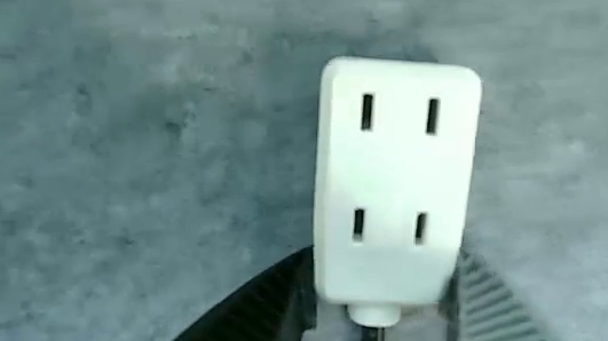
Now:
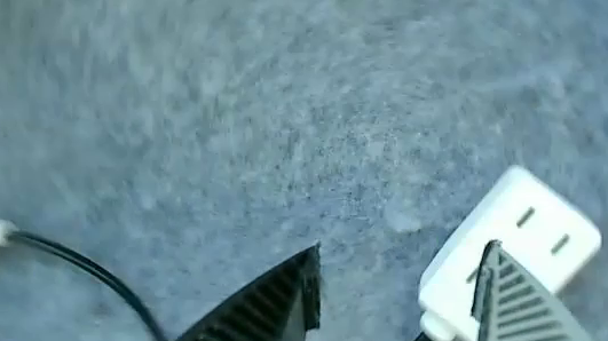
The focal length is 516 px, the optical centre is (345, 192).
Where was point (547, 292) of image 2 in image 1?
on the gripper
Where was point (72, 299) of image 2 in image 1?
out of view
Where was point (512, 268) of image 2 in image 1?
on the gripper
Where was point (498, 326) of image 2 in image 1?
on the gripper
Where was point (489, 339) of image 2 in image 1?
on the gripper
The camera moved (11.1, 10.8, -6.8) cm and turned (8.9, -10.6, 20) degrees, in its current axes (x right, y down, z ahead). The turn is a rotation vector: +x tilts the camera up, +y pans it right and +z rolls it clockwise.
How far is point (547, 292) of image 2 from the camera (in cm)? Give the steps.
Match in image 1: it moves with the camera, so can't triangulate
Depth ≈ 10.5 cm
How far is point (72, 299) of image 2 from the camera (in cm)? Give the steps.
Match in image 1: out of view, so can't triangulate
Depth ≈ 19.9 cm
